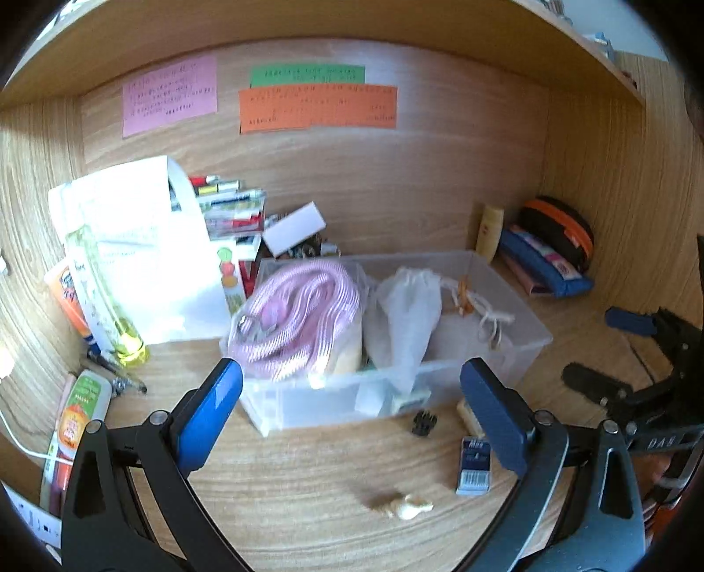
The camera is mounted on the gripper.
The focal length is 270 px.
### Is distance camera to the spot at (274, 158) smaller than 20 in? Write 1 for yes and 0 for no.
1

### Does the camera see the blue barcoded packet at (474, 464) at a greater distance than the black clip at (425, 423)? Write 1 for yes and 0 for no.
0

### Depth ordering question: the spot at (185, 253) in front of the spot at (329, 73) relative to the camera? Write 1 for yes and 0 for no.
1

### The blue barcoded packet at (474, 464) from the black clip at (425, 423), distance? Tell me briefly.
Around 2.2 in.

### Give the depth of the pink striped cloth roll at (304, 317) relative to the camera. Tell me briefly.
7.2 in, roughly.

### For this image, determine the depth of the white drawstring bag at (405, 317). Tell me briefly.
8.2 in from the camera.

